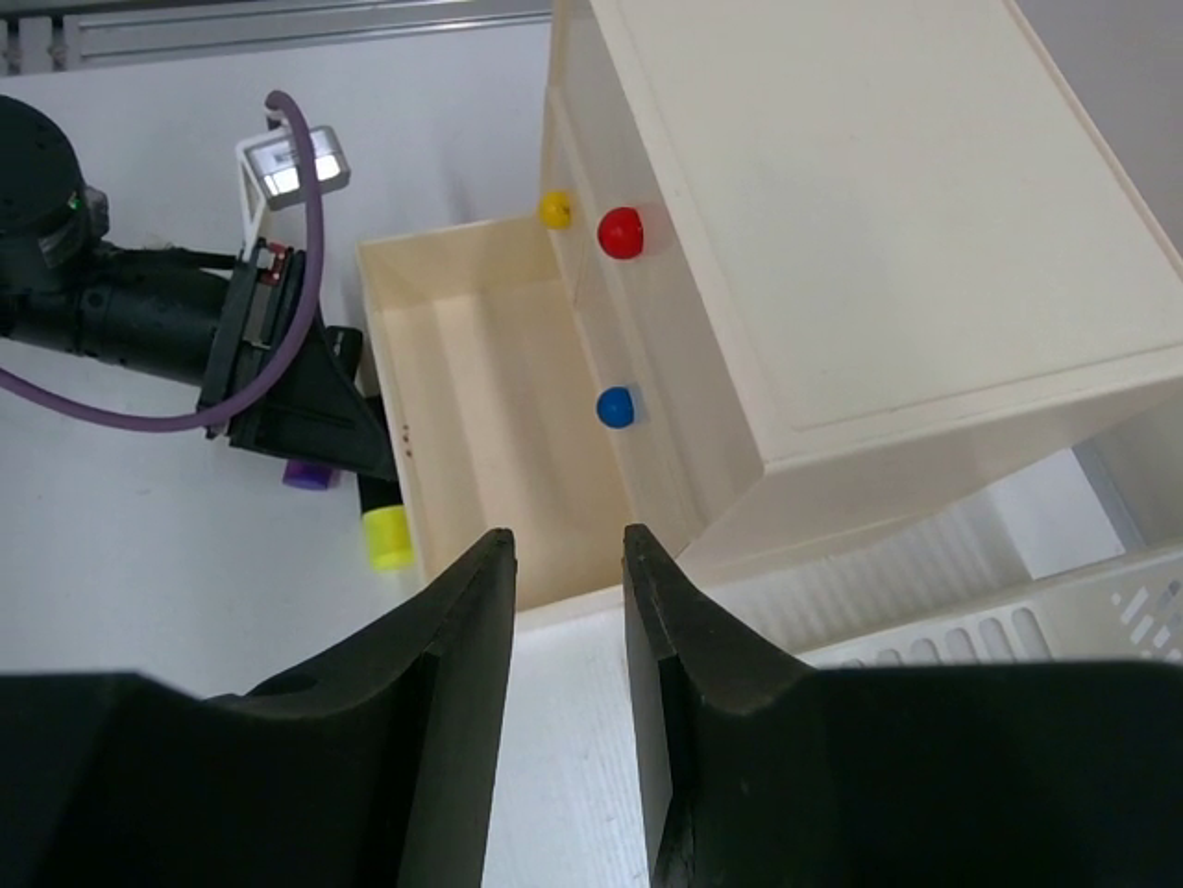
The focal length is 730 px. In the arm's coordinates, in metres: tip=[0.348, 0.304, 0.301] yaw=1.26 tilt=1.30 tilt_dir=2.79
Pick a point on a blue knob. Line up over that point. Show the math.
Blue knob: pixel (614, 407)
Going straight down, the gripper lands at: (511, 688)
Gap right in the picture: about 0.035 m
Gap up in the picture: about 0.107 m
Picture right, in the arm's axes = (cos(yaw), sin(yaw)) = (cos(1.26), sin(1.26)) = (0.306, 0.952)
Picture up, in the arm's axes = (-sin(yaw), cos(yaw)) = (-0.952, 0.306)
Move = gap right * picture right + gap up * picture up = 0.035 * (0.306, 0.952) + 0.107 * (-0.952, 0.306) = (-0.091, 0.066) m
Goal = tip + move = (0.348, 0.304) + (-0.091, 0.066) = (0.257, 0.370) m
Length of the move = sqrt((-0.091)^2 + 0.066^2) = 0.112 m
Lined up before moving (within 0.02 m)? 0.112 >= 0.02, so no
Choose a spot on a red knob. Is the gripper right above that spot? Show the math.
Red knob: pixel (621, 235)
Going straight down, the gripper lands at: (511, 688)
Gap right in the picture: about 0.025 m
Gap up in the picture: about 0.135 m
Picture right, in the arm's axes = (cos(yaw), sin(yaw)) = (cos(1.26), sin(1.26)) = (0.306, 0.952)
Picture up, in the arm's axes = (-sin(yaw), cos(yaw)) = (-0.952, 0.306)
Move = gap right * picture right + gap up * picture up = 0.025 * (0.306, 0.952) + 0.135 * (-0.952, 0.306) = (-0.121, 0.065) m
Goal = tip + move = (0.348, 0.304) + (-0.121, 0.065) = (0.227, 0.369) m
Length of the move = sqrt((-0.121)^2 + 0.065^2) = 0.137 m
Lined up (within 0.02 m)? 0.137 >= 0.02, so no
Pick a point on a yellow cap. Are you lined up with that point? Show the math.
Yellow cap: pixel (389, 535)
Going straight down, the gripper lands at: (511, 688)
Gap right in the picture: about -0.071 m
Gap up in the picture: about 0.078 m
Picture right, in the arm's axes = (cos(yaw), sin(yaw)) = (cos(1.26), sin(1.26)) = (0.306, 0.952)
Picture up, in the arm's axes = (-sin(yaw), cos(yaw)) = (-0.952, 0.306)
Move = gap right * picture right + gap up * picture up = -0.071 * (0.306, 0.952) + 0.078 * (-0.952, 0.306) = (-0.096, -0.044) m
Goal = tip + move = (0.348, 0.304) + (-0.096, -0.044) = (0.252, 0.260) m
Length of the move = sqrt((-0.096)^2 + (-0.044)^2) = 0.106 m
Lined up (within 0.02 m)? 0.106 >= 0.02, so no
